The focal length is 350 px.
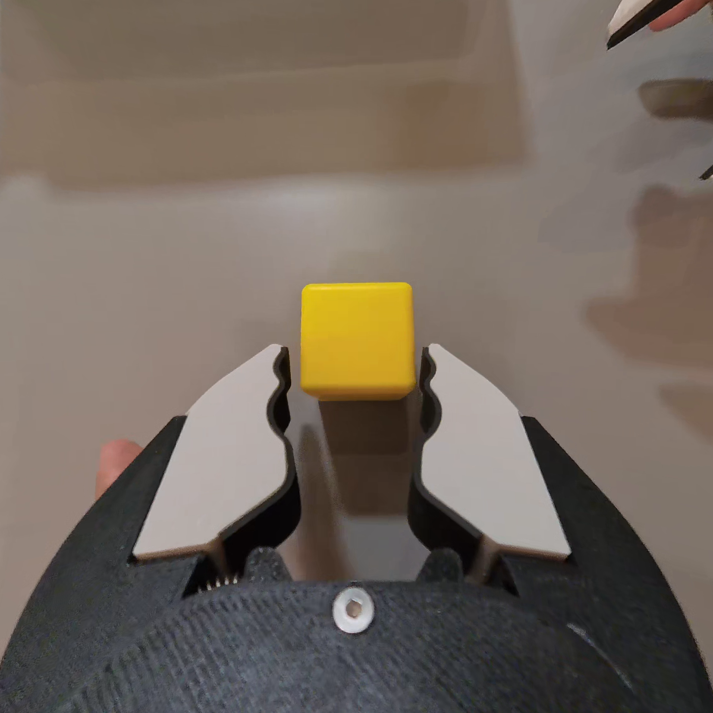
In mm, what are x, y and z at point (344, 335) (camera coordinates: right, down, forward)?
(-4, -7, 127)

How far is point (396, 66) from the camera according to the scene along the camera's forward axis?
19.9 cm

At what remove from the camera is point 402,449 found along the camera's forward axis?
0.158 meters

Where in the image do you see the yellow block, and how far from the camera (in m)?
[357, 340], 0.127 m

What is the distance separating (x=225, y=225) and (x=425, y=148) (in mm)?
112

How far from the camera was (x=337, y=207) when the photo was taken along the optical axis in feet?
0.604

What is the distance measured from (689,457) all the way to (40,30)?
16.10 inches

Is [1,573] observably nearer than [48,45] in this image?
Yes

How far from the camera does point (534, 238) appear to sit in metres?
0.177

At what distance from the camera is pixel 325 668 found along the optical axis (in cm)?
4.2

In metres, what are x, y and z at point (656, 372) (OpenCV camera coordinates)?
(0.140, 0.008, 0.161)

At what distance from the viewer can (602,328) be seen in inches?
6.54

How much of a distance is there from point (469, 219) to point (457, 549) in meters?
0.161

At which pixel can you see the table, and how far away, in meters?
[125, 273], 0.180 meters

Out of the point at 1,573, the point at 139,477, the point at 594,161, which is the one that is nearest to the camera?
the point at 139,477

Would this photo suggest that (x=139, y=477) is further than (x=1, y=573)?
No

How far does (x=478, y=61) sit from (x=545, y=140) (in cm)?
5.9

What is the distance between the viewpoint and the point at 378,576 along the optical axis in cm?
14.7

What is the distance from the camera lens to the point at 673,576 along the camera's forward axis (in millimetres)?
143
